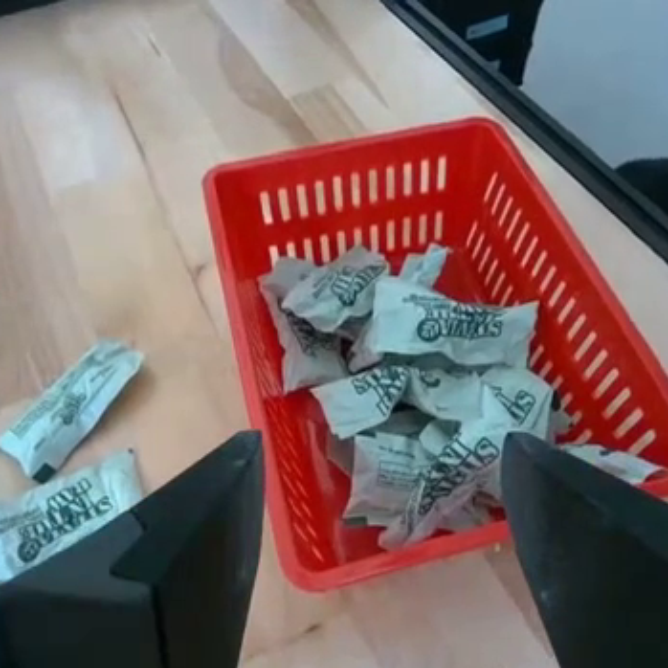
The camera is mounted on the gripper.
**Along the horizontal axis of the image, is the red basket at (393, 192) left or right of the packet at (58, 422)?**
Right.

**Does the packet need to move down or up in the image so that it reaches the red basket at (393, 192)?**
Up.

